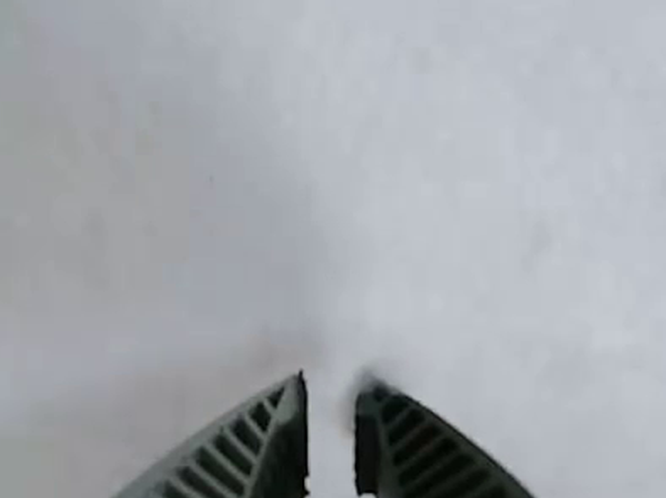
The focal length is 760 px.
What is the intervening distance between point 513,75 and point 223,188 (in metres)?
0.056

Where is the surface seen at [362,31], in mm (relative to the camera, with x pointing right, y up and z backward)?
(5, 39, -136)

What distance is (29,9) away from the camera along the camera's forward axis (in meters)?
0.136

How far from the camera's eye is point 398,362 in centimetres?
14.0

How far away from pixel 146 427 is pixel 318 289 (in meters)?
0.041

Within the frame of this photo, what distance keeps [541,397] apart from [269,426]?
0.056 metres

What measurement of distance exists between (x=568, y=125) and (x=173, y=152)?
7.1 centimetres

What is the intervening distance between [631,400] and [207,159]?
90mm

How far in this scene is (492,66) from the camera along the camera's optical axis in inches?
5.38

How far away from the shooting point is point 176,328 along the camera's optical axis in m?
0.140

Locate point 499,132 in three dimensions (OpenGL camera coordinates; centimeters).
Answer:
(3.0, 2.1, -13.7)

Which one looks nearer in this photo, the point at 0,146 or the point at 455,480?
the point at 455,480

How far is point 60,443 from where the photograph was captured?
0.141 meters

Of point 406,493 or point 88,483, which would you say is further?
point 88,483

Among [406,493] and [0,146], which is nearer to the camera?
[406,493]

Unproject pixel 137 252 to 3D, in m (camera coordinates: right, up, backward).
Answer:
(-0.035, -0.001, -0.139)

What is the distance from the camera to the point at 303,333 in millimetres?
140

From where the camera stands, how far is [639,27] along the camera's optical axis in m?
0.136

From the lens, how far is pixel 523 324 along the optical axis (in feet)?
0.459

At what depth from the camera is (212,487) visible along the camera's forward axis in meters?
0.100
